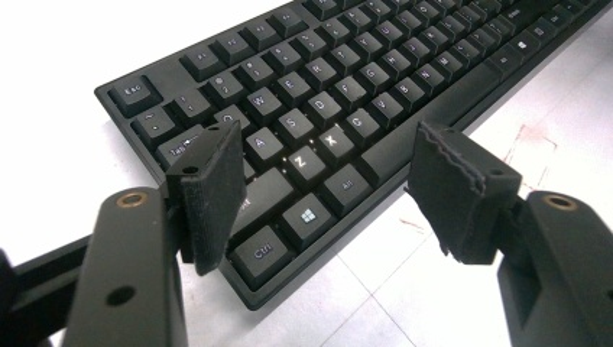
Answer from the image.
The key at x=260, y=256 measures 2.0 centimeters across.
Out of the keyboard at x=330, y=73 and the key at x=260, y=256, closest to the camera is the key.
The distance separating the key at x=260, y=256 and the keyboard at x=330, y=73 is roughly 10.2 centimeters.
